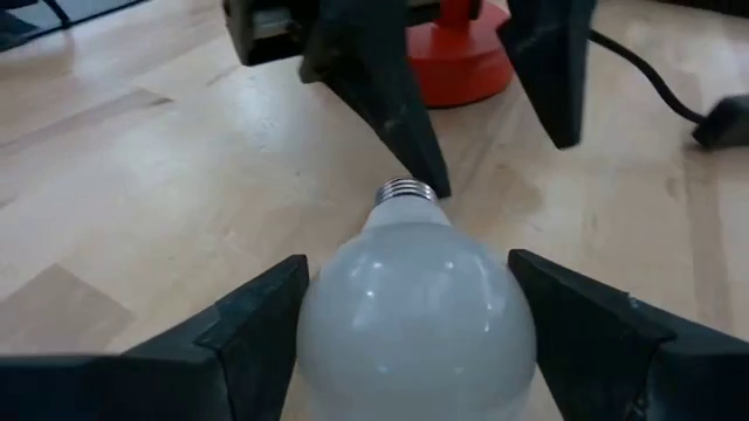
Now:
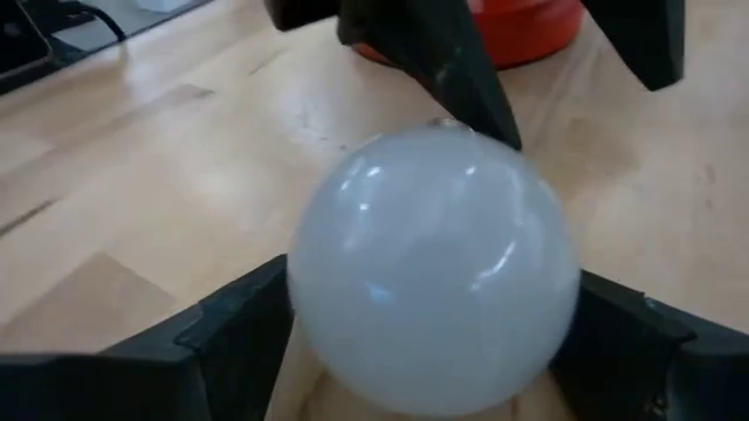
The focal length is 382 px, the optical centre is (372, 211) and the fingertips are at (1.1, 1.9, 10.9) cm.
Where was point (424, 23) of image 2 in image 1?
[376, 84]
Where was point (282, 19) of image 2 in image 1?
[248, 58]
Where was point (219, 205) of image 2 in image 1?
[178, 219]
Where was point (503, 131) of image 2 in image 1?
[437, 182]
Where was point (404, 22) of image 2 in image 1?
[359, 77]
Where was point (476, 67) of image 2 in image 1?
[417, 127]
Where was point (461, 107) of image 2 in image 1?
[404, 153]
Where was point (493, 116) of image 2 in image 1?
[430, 167]
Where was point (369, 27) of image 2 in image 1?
[329, 73]
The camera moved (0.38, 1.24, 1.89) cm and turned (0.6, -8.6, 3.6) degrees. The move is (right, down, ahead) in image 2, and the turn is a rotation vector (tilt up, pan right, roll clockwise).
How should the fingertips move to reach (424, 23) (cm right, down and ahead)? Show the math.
Same point in image 1: (376, 84)
Lens distortion: small
Corrected for the turn = (376, 84) rotated by (-0.6, 8.6, -3.6) degrees = (426, 85)
Disparity in y = 85 - 23 = 62 px
Pixels from centre = 85 - 211 = -126 px
Depth = (focal length * move down - pixels from centre * move ahead) / disparity = (382 * 1.24 - (-126) * 1.89) / 62 = (473.68 - (-238.14)) / 62 = 711.82 / 62 = 11.5 cm
Right of the camera = (x - centre x) * depth / focal length = (424 - 372) * 11.5 / 382 = 1.6 cm
Down from the camera = (y - centre y) * depth / focal length = (23 - 211) * 11.5 / 382 = -5.7 cm
From the fingertips = (right, down, depth) - fingertips = (1.6, -5.7, 11.5) - (1.1, 1.9, 10.9) = (0.5, -7.6, 0.6) cm
If I closed now, would that point be between the fingertips? no
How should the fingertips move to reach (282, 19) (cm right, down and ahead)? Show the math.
Same point in image 1: (248, 58)
Lens distortion: small
Corrected for the turn = (248, 58) rotated by (-0.6, 8.6, -3.6) degrees = (300, 74)
Disparity in y = 74 - 19 = 55 px
Pixels from centre = 74 - 211 = -137 px
Depth = (focal length * move down - pixels from centre * move ahead) / disparity = (382 * 1.24 - (-137) * 1.89) / 55 = (473.68 - (-258.93)) / 55 = 732.61 / 55 = 13.3 cm
Right of the camera = (x - centre x) * depth / focal length = (282 - 372) * 13.3 / 382 = -3.1 cm
Down from the camera = (y - centre y) * depth / focal length = (19 - 211) * 13.3 / 382 = -6.7 cm
From the fingertips = (right, down, depth) - fingertips = (-3.1, -6.7, 13.3) - (1.1, 1.9, 10.9) = (-4.2, -8.6, 2.4) cm
If I closed now, would that point be between the fingertips? no
